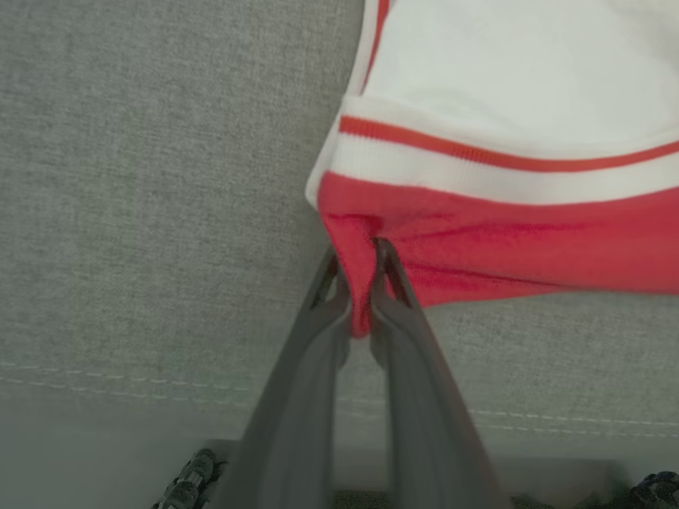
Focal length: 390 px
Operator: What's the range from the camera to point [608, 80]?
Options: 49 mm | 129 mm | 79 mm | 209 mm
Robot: 129 mm
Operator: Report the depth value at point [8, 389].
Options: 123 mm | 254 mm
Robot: 123 mm
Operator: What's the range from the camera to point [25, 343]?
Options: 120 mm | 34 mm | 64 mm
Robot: 120 mm
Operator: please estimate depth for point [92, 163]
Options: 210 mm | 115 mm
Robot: 115 mm
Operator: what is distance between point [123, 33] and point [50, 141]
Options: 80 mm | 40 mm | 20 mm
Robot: 40 mm
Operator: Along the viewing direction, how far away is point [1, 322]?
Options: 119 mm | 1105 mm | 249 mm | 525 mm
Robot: 119 mm
